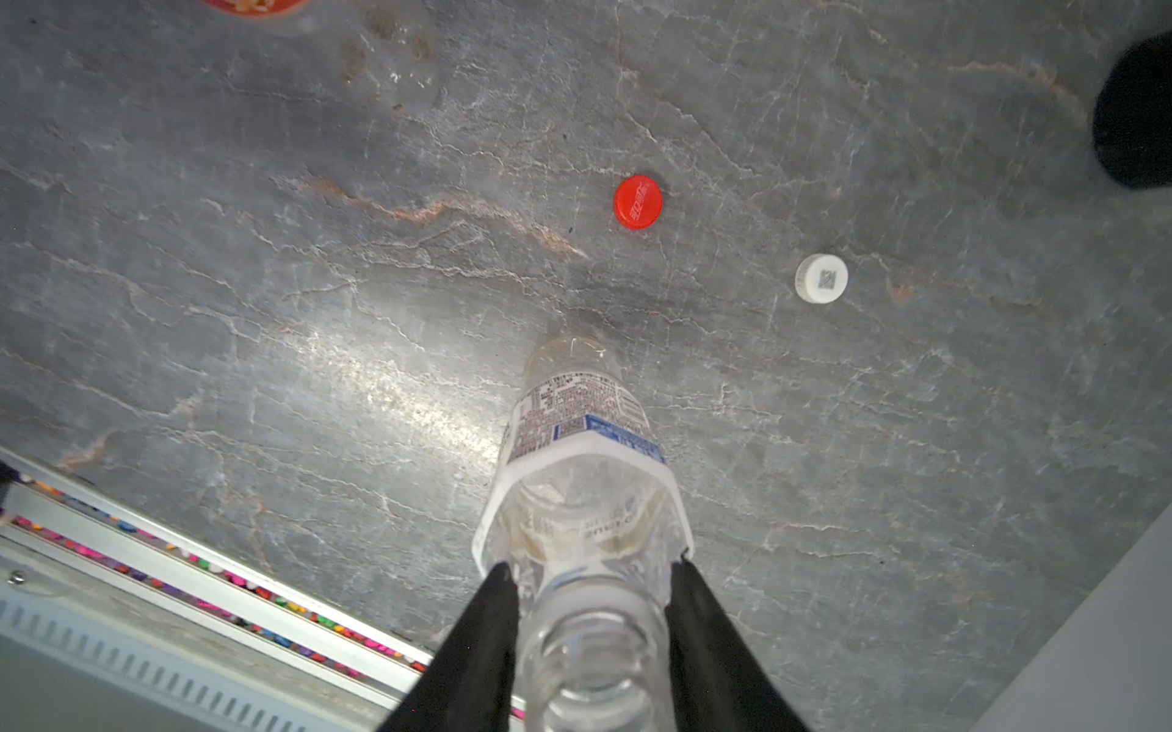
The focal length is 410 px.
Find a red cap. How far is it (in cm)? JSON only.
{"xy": [636, 196], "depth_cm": 24.8}
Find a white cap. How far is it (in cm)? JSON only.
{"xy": [820, 280], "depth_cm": 26.5}
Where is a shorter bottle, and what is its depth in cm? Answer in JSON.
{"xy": [372, 41], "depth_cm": 23.3}
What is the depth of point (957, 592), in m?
0.34
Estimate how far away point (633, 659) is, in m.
0.08
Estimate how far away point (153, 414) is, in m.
0.27
